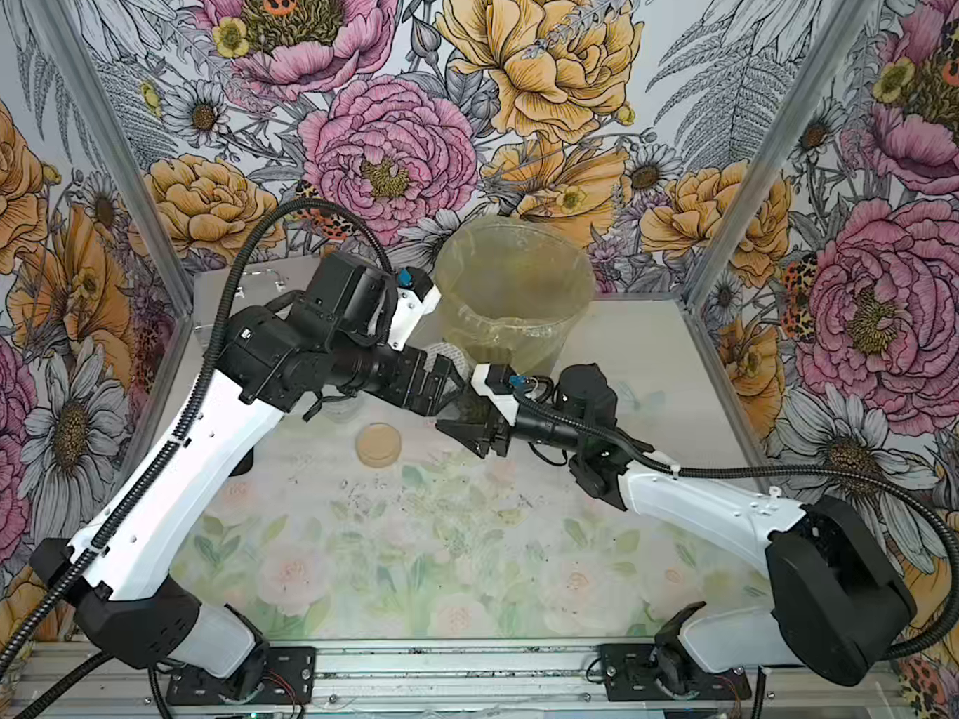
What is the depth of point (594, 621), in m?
0.805
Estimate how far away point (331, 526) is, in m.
0.895
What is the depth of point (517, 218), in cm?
110.6
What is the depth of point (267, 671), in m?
0.750
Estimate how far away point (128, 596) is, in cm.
39.8
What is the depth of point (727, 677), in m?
0.748
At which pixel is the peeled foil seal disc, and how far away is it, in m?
(435, 509), 0.916 m
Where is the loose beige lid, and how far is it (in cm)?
(378, 444), 99.6 cm
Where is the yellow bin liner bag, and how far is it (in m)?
(512, 288), 1.023 m
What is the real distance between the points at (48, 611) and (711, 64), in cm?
111.8
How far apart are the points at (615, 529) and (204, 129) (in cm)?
100.7
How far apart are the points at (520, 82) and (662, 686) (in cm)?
94.6
